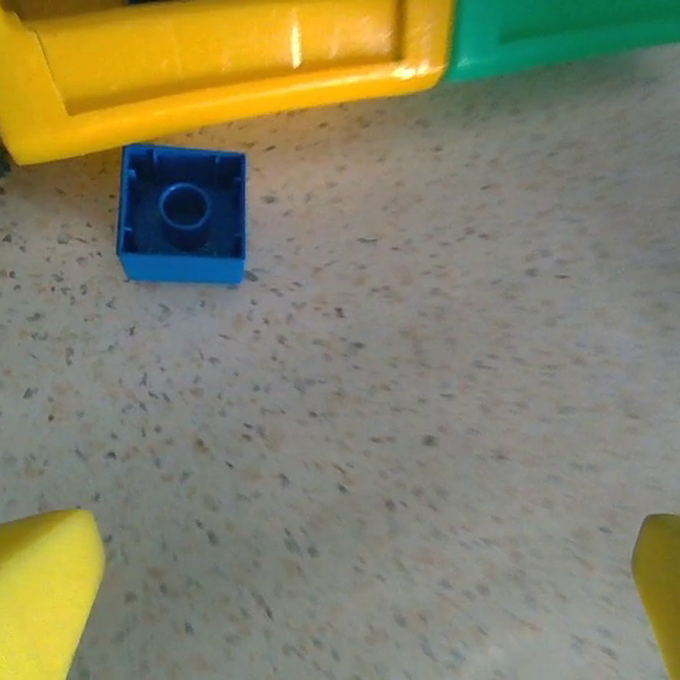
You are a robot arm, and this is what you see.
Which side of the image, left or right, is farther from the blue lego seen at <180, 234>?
Right.
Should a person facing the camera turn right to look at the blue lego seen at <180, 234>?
Yes.
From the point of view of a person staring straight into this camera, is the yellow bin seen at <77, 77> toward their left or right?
Right.
